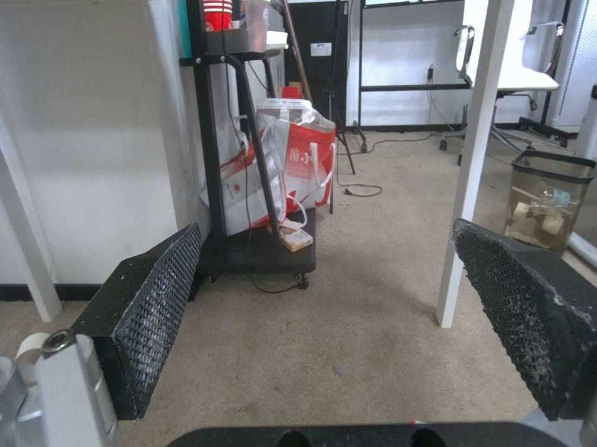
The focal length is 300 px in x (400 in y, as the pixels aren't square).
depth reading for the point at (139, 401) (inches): 2.9
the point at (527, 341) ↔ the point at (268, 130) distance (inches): 41.9
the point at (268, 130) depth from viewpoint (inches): 43.2
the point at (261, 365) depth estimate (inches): 31.7
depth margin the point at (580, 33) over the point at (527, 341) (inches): 78.1
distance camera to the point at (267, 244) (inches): 41.3
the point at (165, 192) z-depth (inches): 33.7
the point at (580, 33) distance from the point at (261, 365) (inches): 107.9
